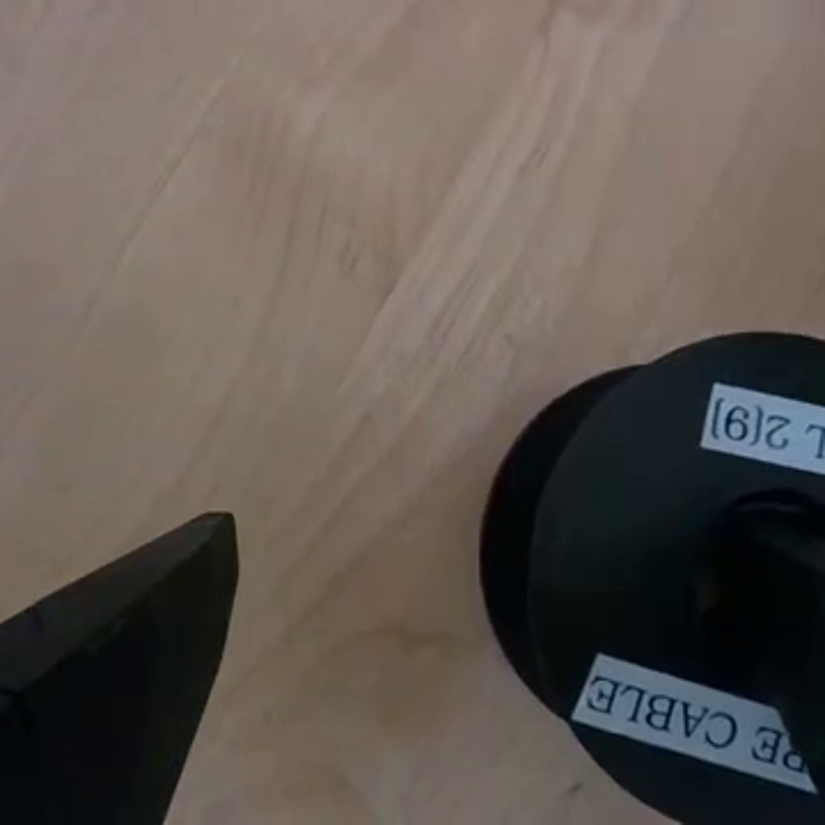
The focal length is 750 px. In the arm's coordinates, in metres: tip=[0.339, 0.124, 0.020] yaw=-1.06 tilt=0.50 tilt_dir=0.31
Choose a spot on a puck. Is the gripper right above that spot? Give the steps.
Puck: at (739, 574)
Where the gripper would land: (458, 545)
Gap right in the picture ≈ 0.032 m
Gap up in the picture ≈ -0.003 m
Picture right, in the arm's axes = (cos(yaw), sin(yaw)) = (cos(-1.06), sin(-1.06)) = (0.489, -0.872)
Picture up, in the arm's axes = (-sin(yaw), cos(yaw)) = (0.872, 0.489)
Move = gap right × picture right + gap up × picture up = 0.032 × (0.489, -0.872) + (-0.003) × (0.872, 0.489) = (0.013, -0.029) m
New position = tip + move = (0.339, 0.124) + (0.013, -0.029) = (0.352, 0.095) m
Distance to move = √(0.013² + (-0.029)²) = 0.032 m
Lined up (within 0.02 m)? 0.032 ≥ 0.02, so no
